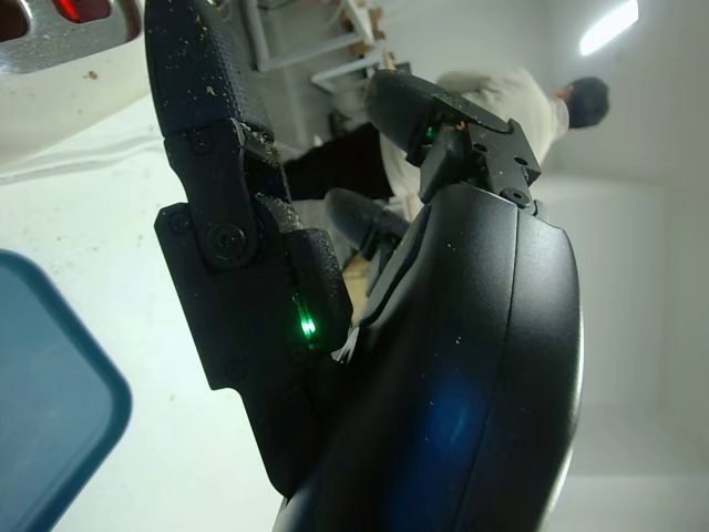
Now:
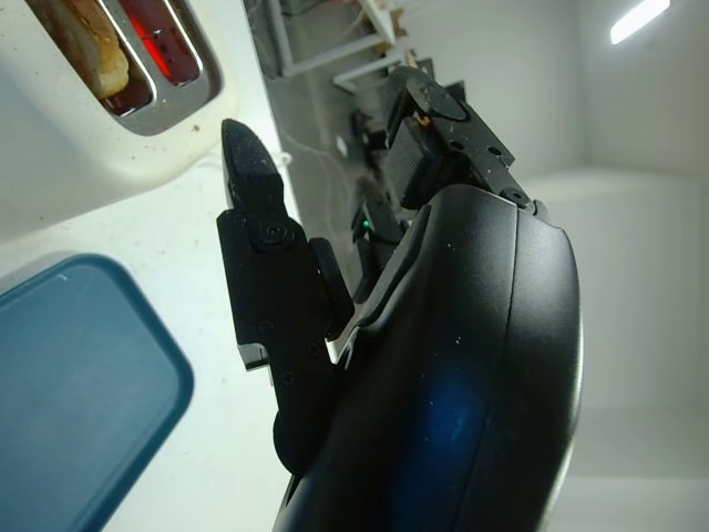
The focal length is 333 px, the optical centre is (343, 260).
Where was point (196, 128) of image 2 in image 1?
[92, 75]
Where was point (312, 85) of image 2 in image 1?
[290, 83]
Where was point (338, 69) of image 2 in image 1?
[316, 67]
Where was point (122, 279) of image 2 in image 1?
[36, 281]
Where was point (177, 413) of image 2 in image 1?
[110, 441]
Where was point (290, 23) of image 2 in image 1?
[267, 17]
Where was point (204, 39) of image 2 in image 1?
out of view
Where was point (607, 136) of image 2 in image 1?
[577, 144]
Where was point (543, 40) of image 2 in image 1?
[517, 48]
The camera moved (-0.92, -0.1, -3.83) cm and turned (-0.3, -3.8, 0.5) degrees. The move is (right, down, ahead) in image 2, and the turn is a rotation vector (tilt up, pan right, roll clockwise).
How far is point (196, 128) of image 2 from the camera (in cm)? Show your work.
Match in image 1: (92, 75)
Lens distortion: small
Corrected for the turn = (92, 75) rotated by (0.3, 3.8, -0.5) degrees = (123, 83)
Shift in x = 123 - 196 = -73 px
Pixels from centre = 123 - 343 = -220 px
Depth = (focal length × move right - pixels from centre × move ahead) / shift = (333 × (-0.92) - (-220) × (-3.83)) / (-73) = (-306.36 - 842.6) / (-73) = -1148.96 / (-73) = 15.7 cm
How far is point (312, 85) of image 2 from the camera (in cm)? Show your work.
Match in image 1: (290, 83)
Lens distortion: small
Corrected for the turn = (290, 83) rotated by (0.3, 3.8, -0.5) degrees = (311, 83)
Shift in y = 83 - 85 = -2 px, too small to triangulate
Depth ≈ 247.1 cm
